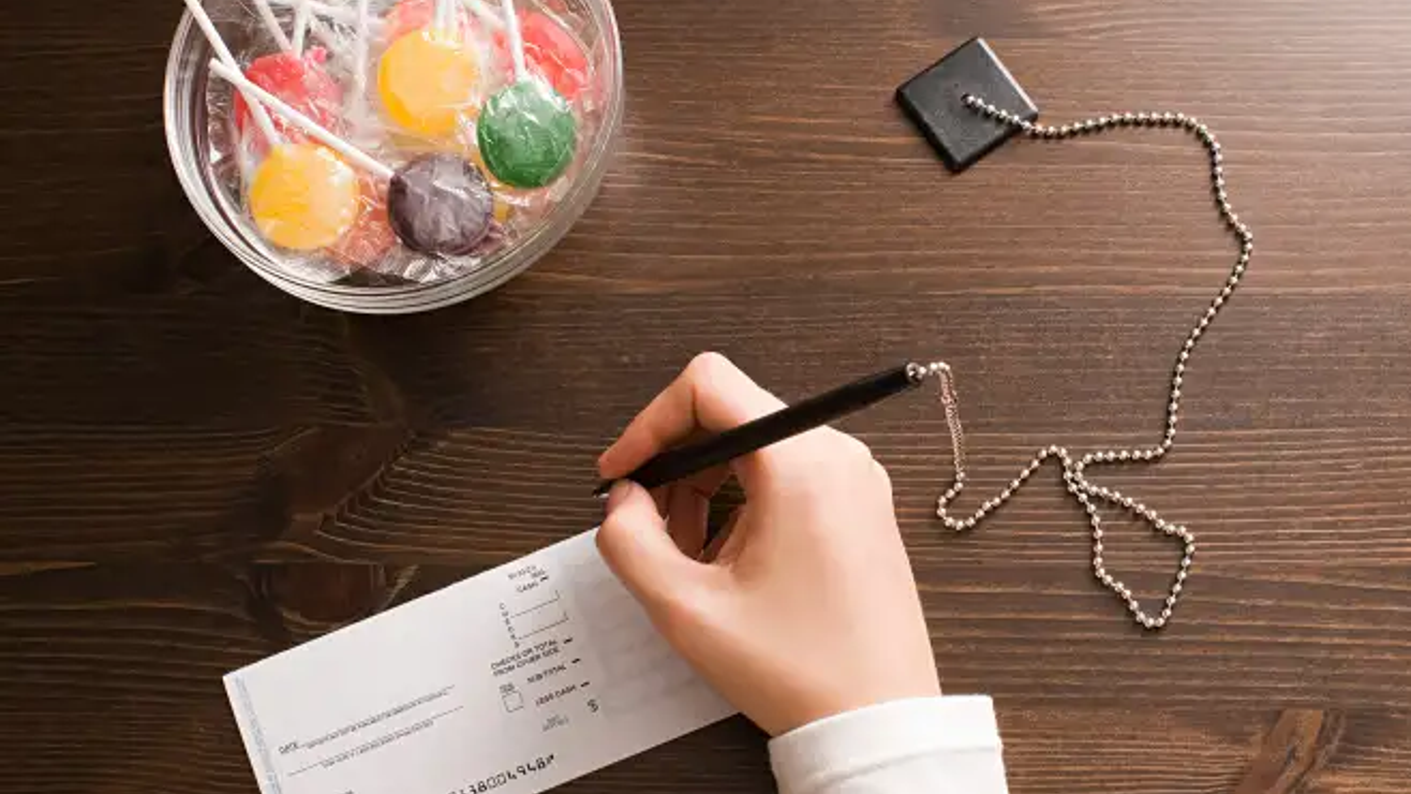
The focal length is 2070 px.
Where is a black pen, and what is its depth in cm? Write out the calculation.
Location: (773, 430)
Opposite edges: (597, 494), (923, 370)
Size in the image = sqrt((923 - 597)**2 + (494 - 370)**2) = 349 px
Actual size ~ 9.9 cm
Distance from the camera = focal length * actual size / size in the image = 2070 * 9.9 / 349 = 58.7 cm
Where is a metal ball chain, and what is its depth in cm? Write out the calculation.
Location: (1111, 456)
Opposite edges: (1098, 580), (1137, 112)
Size in the image = sqrt((1137 - 1098)**2 + (580 - 112)**2) = 470 px
Actual size ~ 15.2 cm
Distance from the camera = focal length * actual size / size in the image = 2070 * 15.2 / 470 = 66.9 cm
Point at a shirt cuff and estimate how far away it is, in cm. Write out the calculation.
Location: (880, 739)
Opposite edges: (770, 765), (993, 713)
Size in the image = sqrt((993 - 770)**2 + (765 - 713)**2) = 229 px
Actual size ~ 6.7 cm
Distance from the camera = focal length * actual size / size in the image = 2070 * 6.7 / 229 = 60.6 cm
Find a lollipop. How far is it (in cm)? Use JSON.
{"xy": [528, 99], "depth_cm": 62.5}
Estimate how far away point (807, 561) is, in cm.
61.4
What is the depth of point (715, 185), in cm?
68.5
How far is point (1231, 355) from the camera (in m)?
0.68
